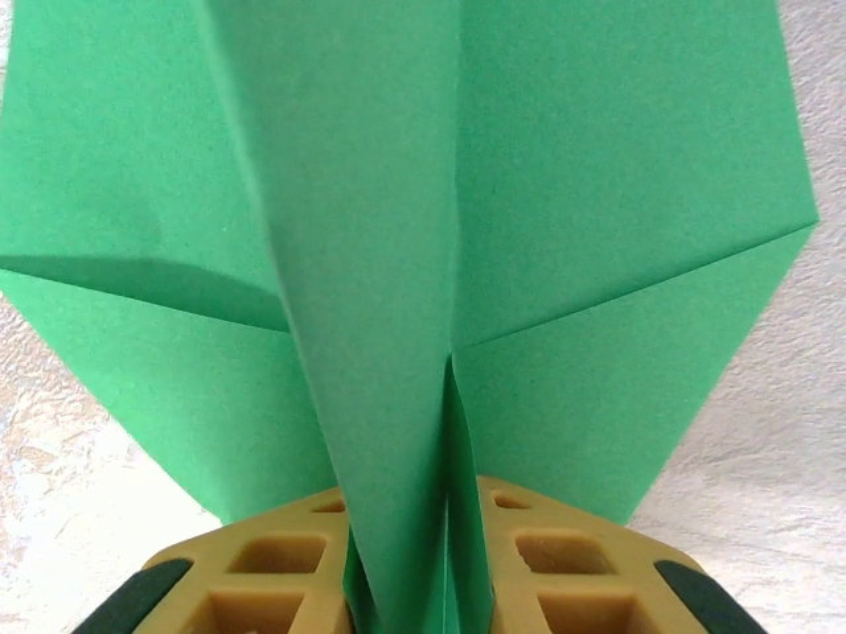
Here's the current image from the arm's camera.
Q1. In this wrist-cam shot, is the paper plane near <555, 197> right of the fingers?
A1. yes

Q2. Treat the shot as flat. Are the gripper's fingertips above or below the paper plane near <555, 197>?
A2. In the shot, the gripper's fingertips are below the paper plane near <555, 197>.

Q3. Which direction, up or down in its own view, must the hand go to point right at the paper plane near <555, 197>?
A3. Direction: up.

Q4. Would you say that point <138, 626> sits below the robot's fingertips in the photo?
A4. Yes.

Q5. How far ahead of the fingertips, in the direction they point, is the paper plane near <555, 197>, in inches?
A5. The paper plane near <555, 197>: 0.4 inches.

